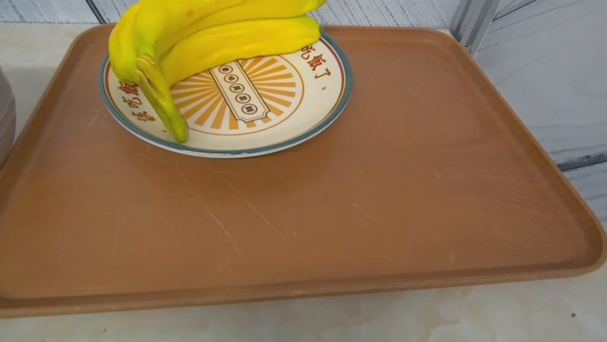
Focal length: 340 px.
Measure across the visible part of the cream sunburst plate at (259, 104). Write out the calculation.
Actual size ~ 17.0 cm
Opposite edges: (111, 114), (350, 86)
Size in pixels = sqrt((350 - 111)**2 + (114 - 86)**2) = 241 px
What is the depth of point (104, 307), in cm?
16.8
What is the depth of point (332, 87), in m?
0.266
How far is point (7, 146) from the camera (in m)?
0.206
